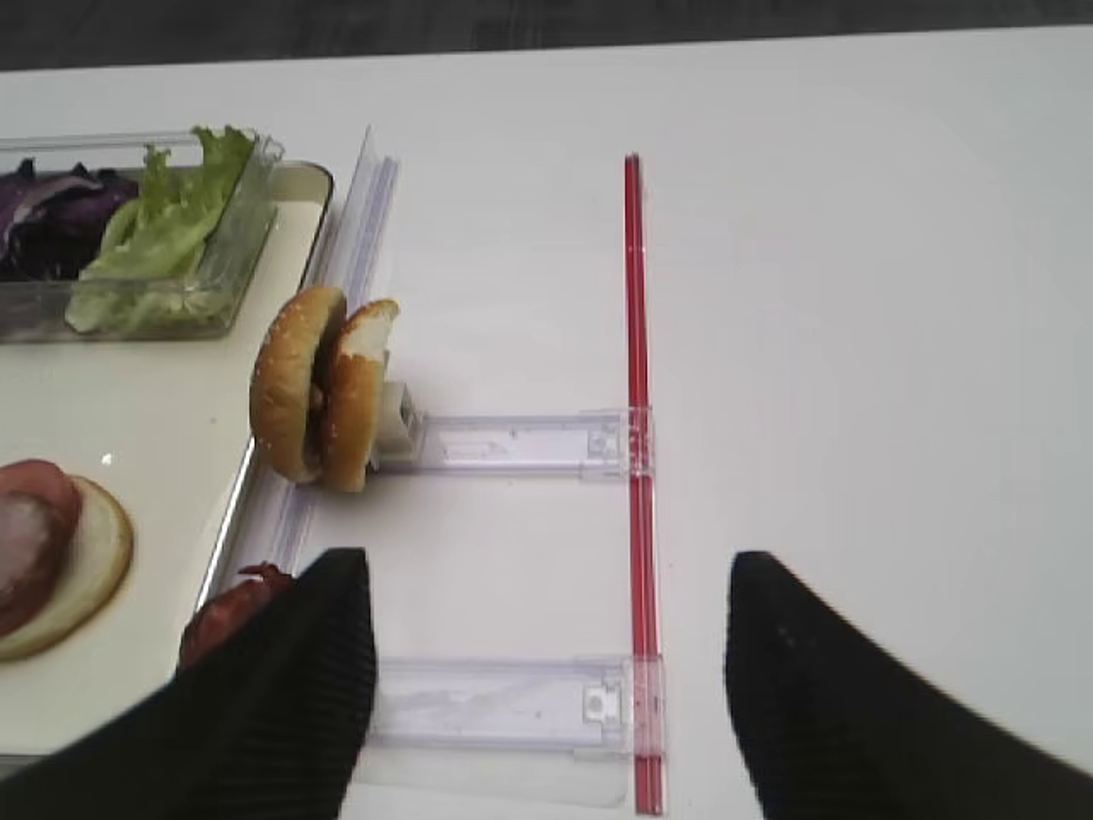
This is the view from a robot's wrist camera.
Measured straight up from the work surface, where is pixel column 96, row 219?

32 millimeters.

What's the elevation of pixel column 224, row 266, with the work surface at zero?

33 millimeters.

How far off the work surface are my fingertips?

228 millimeters.

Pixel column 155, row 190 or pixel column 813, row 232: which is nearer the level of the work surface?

Pixel column 813, row 232.

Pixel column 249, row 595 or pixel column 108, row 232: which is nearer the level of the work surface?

Pixel column 108, row 232.

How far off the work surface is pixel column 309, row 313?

87 millimeters.

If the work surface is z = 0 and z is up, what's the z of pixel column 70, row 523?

19 millimeters.

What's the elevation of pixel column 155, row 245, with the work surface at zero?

47 millimeters.

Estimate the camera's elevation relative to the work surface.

342 millimeters.

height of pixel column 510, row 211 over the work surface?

0 millimeters.

